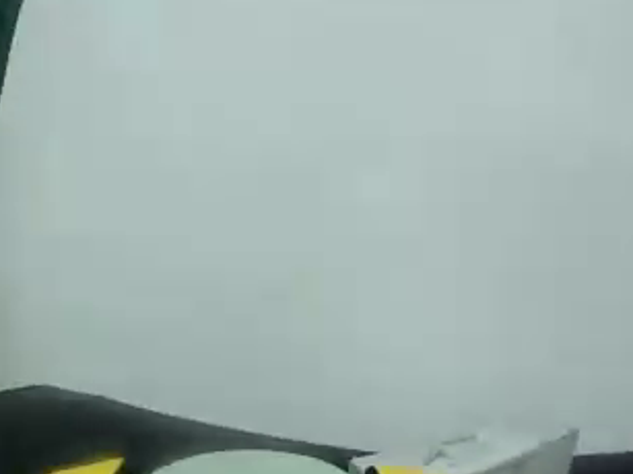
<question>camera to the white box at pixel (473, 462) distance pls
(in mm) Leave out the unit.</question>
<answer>312</answer>
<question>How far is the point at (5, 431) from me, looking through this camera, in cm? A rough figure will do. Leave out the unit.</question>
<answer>39</answer>
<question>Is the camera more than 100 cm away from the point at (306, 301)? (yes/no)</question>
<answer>no</answer>
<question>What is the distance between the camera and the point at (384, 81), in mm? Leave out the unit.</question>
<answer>539</answer>
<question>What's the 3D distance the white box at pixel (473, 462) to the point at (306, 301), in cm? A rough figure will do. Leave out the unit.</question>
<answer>29</answer>
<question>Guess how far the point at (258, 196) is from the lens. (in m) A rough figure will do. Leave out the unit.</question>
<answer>0.56</answer>
